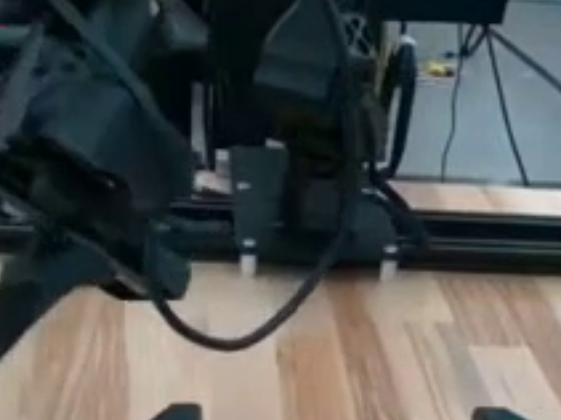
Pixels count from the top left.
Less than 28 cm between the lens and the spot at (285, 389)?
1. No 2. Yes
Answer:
1.
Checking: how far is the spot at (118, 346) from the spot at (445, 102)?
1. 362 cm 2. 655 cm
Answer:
1.
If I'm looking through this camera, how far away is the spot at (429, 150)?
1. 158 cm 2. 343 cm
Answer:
2.
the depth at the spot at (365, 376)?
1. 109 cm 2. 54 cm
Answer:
2.
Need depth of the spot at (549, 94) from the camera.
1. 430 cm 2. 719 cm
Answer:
1.
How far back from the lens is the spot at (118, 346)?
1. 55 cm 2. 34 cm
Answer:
1.
